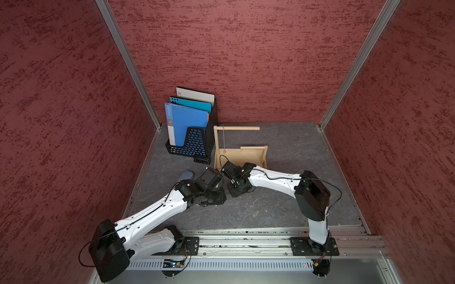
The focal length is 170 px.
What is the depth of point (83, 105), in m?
0.642
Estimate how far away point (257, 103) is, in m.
1.128
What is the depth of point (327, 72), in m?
0.961
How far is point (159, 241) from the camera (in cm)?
57.3
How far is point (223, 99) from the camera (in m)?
1.098
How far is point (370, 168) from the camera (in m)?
0.835
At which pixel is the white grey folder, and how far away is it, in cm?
(188, 94), 99.8 cm
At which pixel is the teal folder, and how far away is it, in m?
(194, 104), 0.919 m
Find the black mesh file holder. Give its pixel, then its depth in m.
(200, 144), 0.942 m
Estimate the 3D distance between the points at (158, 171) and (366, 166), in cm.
111.4
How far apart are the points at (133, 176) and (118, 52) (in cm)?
65.5
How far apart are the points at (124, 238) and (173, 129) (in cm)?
64.0
